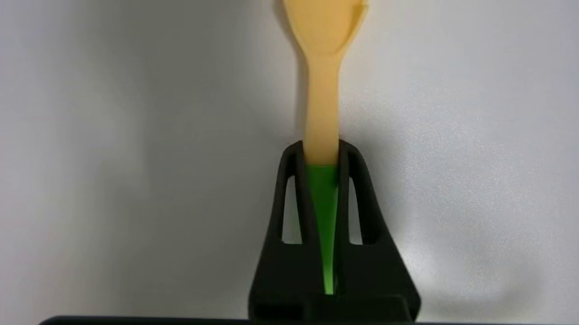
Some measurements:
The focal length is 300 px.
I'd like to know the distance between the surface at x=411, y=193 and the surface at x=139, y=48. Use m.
approx. 0.131 metres
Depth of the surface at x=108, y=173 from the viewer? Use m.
approx. 0.127 metres
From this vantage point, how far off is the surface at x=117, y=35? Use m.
approx. 0.121 metres
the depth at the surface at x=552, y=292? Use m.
approx. 0.137 metres
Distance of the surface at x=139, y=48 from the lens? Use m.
approx. 0.122 metres
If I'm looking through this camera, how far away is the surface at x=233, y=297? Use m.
approx. 0.135 metres
